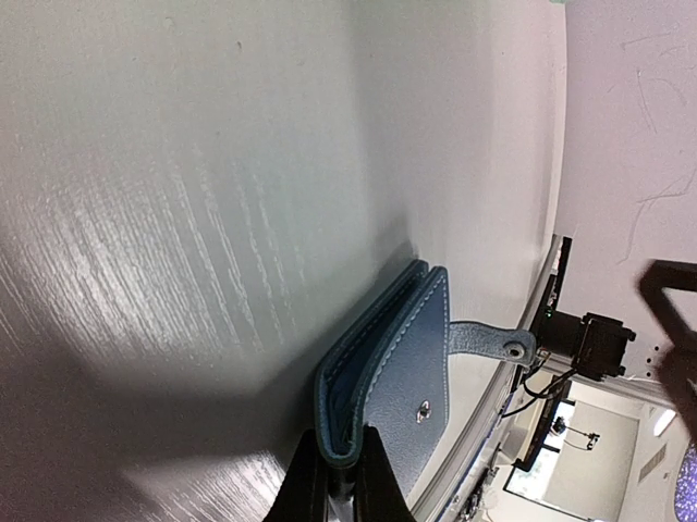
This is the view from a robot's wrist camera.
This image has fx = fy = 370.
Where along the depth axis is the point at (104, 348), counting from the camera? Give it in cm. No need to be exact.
5 centimeters.
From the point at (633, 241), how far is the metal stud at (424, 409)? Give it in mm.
592 millimeters.
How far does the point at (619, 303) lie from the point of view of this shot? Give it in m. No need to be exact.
0.55 meters.
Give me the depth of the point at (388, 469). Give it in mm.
72 millimeters.
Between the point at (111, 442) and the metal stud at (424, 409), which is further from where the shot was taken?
The metal stud at (424, 409).
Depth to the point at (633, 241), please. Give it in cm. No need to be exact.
49 centimeters.
